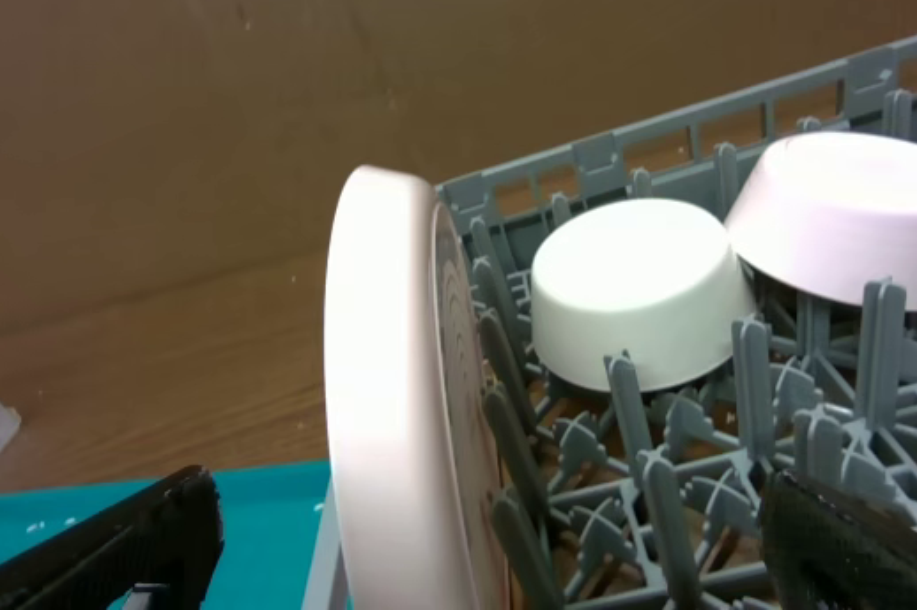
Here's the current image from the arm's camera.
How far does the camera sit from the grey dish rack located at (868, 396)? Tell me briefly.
Maybe 9.7 inches.
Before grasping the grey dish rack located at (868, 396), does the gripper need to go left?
No.
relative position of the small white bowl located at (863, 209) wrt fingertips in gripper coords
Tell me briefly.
6.3 inches to the right, 0.0 inches up and 6.6 inches forward in the gripper frame.
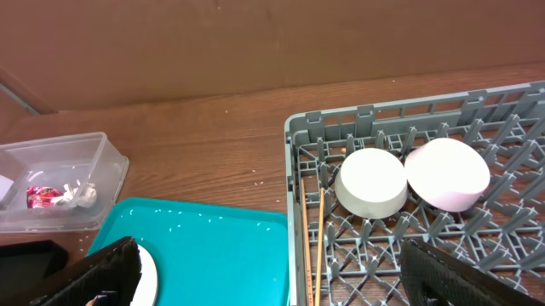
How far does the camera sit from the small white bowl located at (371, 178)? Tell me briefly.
Maybe 16.8 inches.
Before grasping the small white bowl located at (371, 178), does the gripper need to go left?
No.
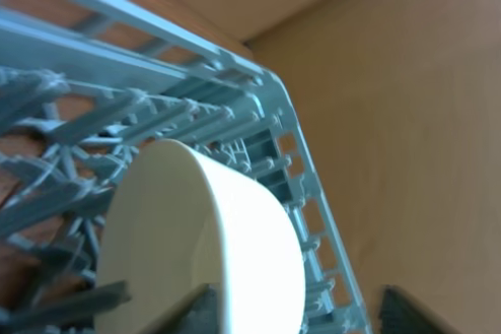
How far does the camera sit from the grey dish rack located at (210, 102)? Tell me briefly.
Maybe 15.8 inches.
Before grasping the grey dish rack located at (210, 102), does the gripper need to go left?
Yes.
